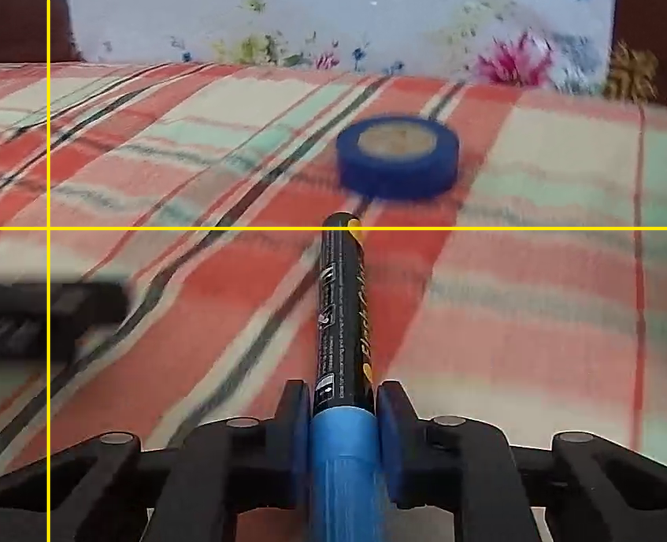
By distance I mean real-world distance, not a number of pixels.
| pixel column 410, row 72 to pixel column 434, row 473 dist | 353 millimeters |
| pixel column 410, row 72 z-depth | 395 millimeters |
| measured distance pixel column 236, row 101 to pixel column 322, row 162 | 99 millimeters |
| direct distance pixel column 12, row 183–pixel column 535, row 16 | 330 millimeters |
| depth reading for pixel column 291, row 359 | 173 millimeters |
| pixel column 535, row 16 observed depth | 338 millimeters |
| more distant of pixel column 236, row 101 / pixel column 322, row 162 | Pixel column 236, row 101 |
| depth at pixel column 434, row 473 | 88 millimeters |
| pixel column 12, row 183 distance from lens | 278 millimeters |
